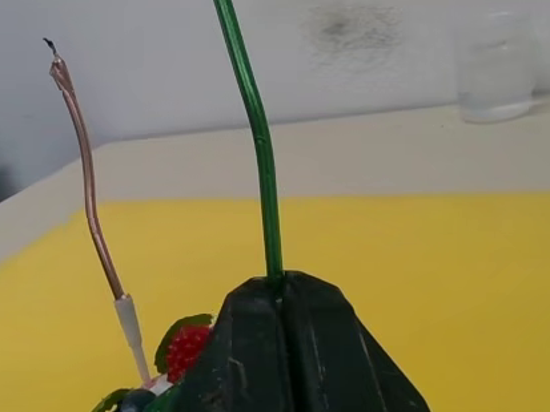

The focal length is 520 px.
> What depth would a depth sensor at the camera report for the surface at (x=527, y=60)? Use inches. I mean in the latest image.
20.9 inches.
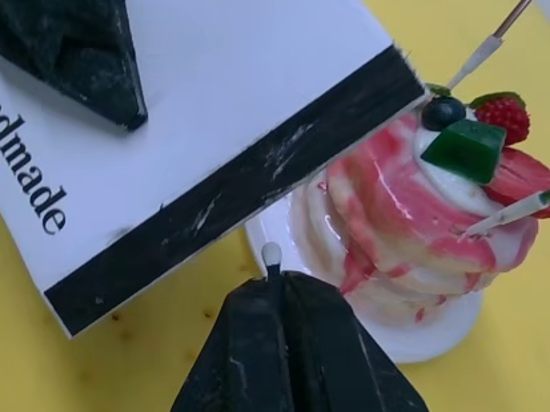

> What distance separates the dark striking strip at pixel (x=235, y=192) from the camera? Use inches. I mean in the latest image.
3.9 inches.
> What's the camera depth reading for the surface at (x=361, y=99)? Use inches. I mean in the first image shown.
26.8 inches.
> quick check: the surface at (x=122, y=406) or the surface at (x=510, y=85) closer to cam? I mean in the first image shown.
The surface at (x=122, y=406).
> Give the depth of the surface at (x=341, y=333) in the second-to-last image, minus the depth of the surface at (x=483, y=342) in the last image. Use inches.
-7.4 inches.
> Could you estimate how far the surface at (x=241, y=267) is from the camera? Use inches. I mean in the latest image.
9.0 inches.
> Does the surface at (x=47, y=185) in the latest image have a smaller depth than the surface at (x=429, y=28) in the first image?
Yes.
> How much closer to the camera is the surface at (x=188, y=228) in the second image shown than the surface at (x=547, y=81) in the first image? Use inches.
18.7 inches.
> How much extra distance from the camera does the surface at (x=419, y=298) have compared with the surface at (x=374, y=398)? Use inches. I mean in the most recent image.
6.1 inches.
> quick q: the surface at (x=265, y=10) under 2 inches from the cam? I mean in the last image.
No.
